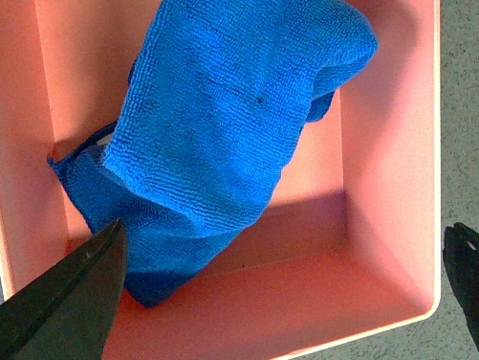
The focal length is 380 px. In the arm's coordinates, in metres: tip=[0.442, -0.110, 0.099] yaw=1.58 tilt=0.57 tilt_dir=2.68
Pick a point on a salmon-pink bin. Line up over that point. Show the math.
Salmon-pink bin: pixel (391, 123)
Going straight down, the gripper lands at: (203, 183)
Error right in the picture ≈ 0.131 m
Error up in the picture ≈ 0.037 m
Picture right, in the arm's axes = (cos(yaw), sin(yaw)) = (cos(1.58), sin(1.58)) = (-0.009, 1.000)
Picture up, in the arm's axes = (-sin(yaw), cos(yaw)) = (-1.000, -0.009)
Move = error right × picture right + error up × picture up = 0.131 × (-0.009, 1.000) + 0.037 × (-1.000, -0.009) = (-0.038, 0.131) m
New position = tip + move = (0.442, -0.110) + (-0.038, 0.131) = (0.404, 0.021) m
Length of the move = √((-0.038)² + 0.131²) = 0.136 m
Lined up before the move (within 0.02 m)? 0.136 ≥ 0.02, so no
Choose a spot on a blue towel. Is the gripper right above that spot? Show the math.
Blue towel: pixel (228, 123)
Going straight down, the gripper lands at: (203, 183)
Error right in the picture ≈ 0.013 m
Error up in the picture ≈ 0.033 m
Picture right, in the arm's axes = (cos(yaw), sin(yaw)) = (cos(1.58), sin(1.58)) = (-0.009, 1.000)
Picture up, in the arm's axes = (-sin(yaw), cos(yaw)) = (-1.000, -0.009)
Move = error right × picture right + error up × picture up = 0.013 × (-0.009, 1.000) + 0.033 × (-1.000, -0.009) = (-0.033, 0.013) m
New position = tip + move = (0.442, -0.110) + (-0.033, 0.013) = (0.409, -0.097) m
Length of the move = √((-0.033)² + 0.013²) = 0.035 m
Lined up (within 0.02 m)? 0.035 ≥ 0.02, so no
